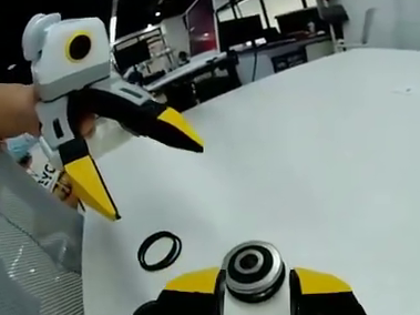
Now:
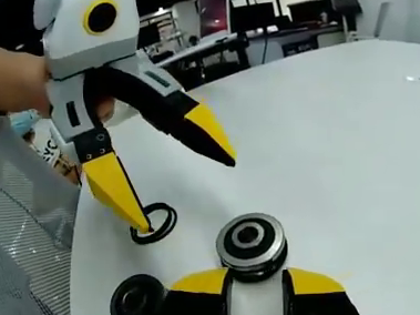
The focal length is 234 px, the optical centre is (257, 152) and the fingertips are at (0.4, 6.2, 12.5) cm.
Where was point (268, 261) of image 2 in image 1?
[268, 284]
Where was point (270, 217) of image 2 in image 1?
[268, 244]
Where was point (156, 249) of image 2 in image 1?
[164, 274]
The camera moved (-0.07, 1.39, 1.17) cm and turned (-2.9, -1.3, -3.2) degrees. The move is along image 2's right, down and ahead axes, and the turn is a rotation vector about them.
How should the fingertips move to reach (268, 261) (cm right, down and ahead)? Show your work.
In image 1: (268, 284)
Lens distortion: too large to triangulate
Estimated depth ≈ 11.9 cm
Right of the camera ≈ 0.6 cm
Down from the camera ≈ 6.0 cm
From the fingertips = (right, down, depth) - fingertips = (0.6, 6.0, 11.9) - (0.4, 6.2, 12.5) = (0.2, -0.2, -0.6) cm
Would closing now pinch that exact spot? yes
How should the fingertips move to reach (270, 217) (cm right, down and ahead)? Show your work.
In image 1: (268, 244)
Lens distortion: too large to triangulate
Estimated depth ≈ 14.1 cm
Right of the camera = (x - centre x) * depth / focal length = (270 - 257) * 14.1 / 234 = 0.8 cm
Down from the camera = (y - centre y) * depth / focal length = (217 - 152) * 14.1 / 234 = 3.9 cm
From the fingertips = (right, down, depth) - fingertips = (0.8, 3.9, 14.1) - (0.4, 6.2, 12.5) = (0.4, -2.3, 1.6) cm
Would closing now pinch that exact spot? no
